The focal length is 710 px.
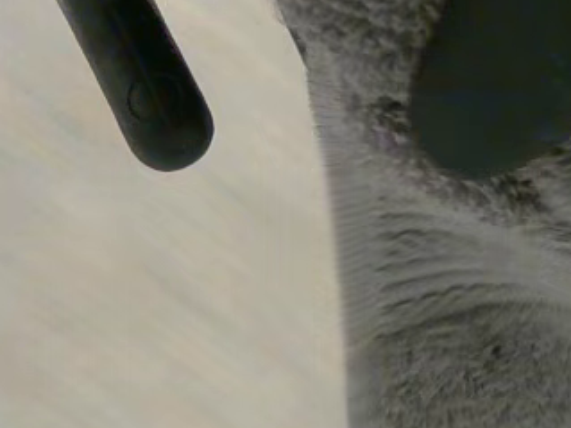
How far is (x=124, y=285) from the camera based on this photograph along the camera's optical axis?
57.6cm

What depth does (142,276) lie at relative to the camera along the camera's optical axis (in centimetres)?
57.7

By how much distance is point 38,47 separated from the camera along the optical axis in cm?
55.6

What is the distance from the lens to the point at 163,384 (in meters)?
0.584

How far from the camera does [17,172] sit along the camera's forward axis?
561 mm

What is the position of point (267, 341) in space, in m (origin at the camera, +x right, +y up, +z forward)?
(-0.013, -0.102, 0.591)

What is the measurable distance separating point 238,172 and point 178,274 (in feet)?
0.308

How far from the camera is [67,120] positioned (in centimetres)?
56.2

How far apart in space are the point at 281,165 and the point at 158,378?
194 millimetres

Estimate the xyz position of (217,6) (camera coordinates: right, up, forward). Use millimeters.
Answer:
(-55, 169, 569)

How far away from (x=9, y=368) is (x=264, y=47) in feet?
1.032

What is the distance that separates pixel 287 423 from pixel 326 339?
7.4cm

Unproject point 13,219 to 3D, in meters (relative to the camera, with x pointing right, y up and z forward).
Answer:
(-0.205, -0.003, 0.564)

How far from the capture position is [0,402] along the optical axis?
0.571 meters

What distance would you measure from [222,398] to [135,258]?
133 mm

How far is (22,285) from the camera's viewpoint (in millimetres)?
567

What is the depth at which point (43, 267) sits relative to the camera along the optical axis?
0.568 meters
